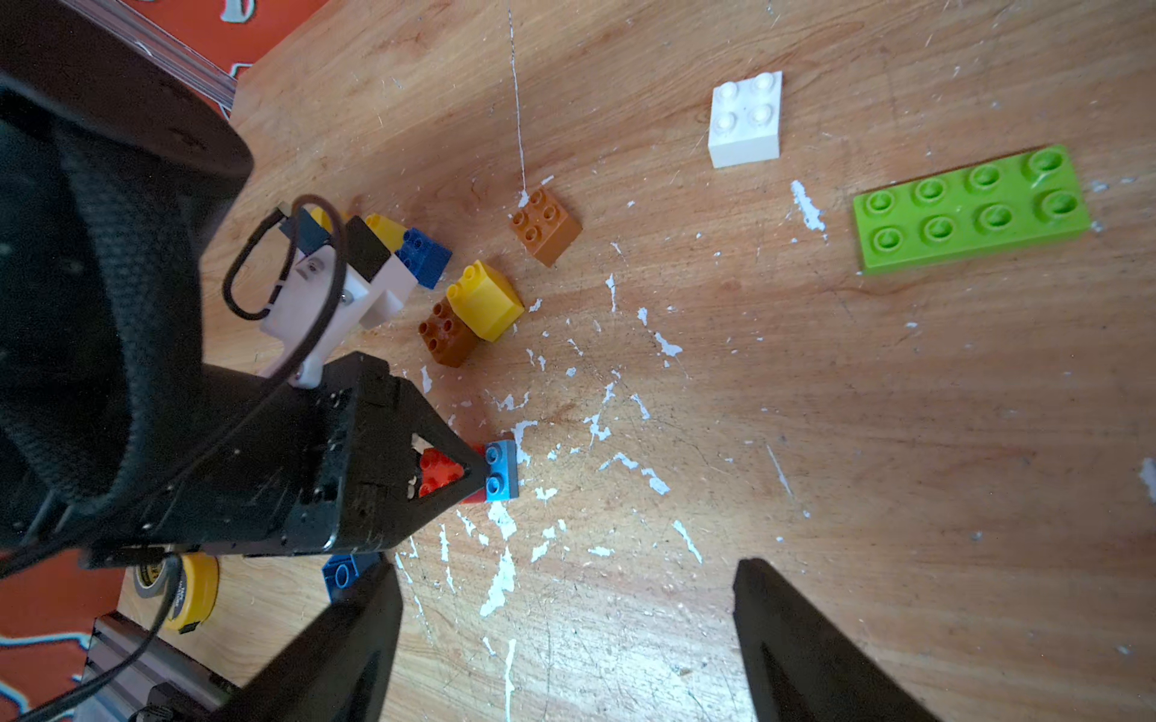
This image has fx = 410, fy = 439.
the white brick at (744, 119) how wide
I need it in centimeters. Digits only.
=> 3.2
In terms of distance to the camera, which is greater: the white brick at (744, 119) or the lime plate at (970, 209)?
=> white brick
